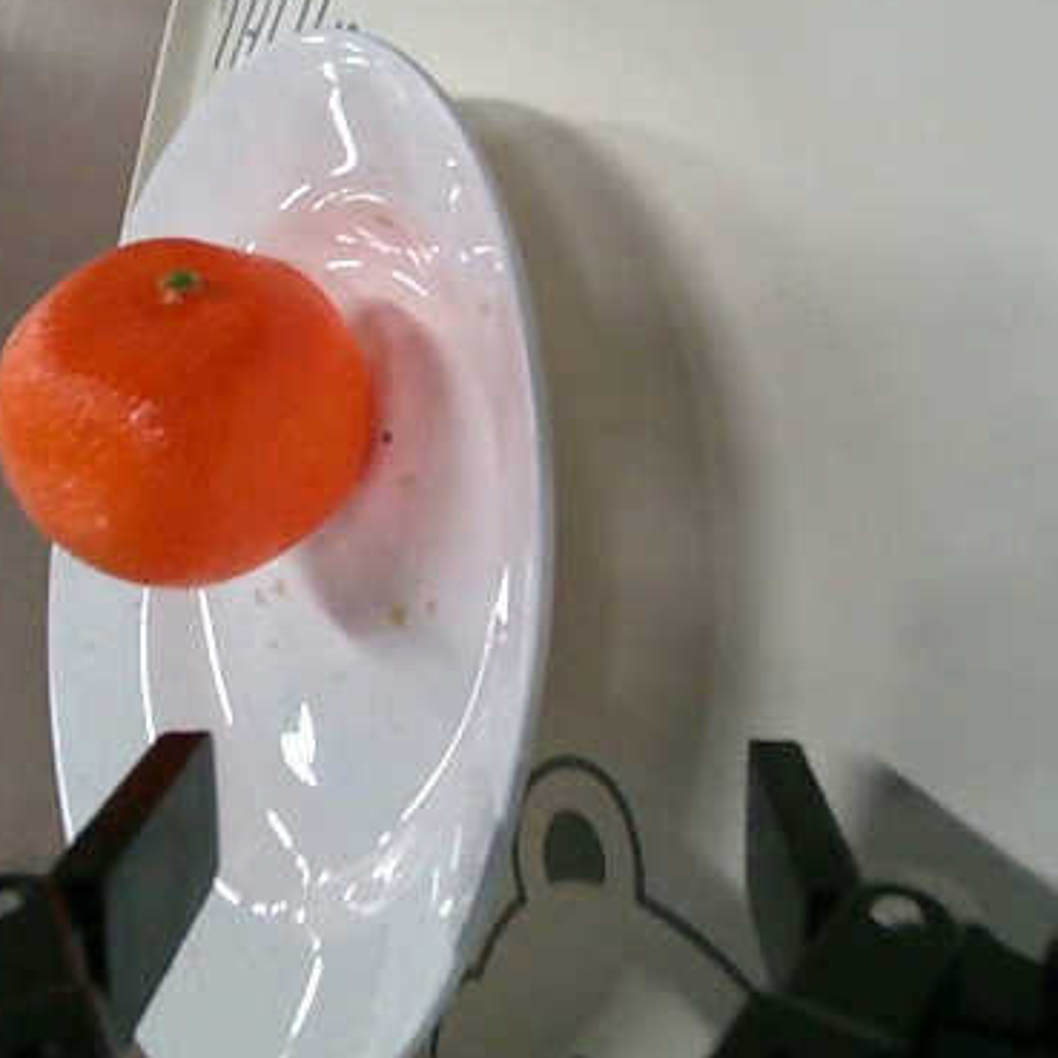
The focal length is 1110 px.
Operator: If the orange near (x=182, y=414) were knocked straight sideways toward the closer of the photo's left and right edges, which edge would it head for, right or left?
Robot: Left.
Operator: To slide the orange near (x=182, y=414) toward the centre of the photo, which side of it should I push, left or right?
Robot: Left.
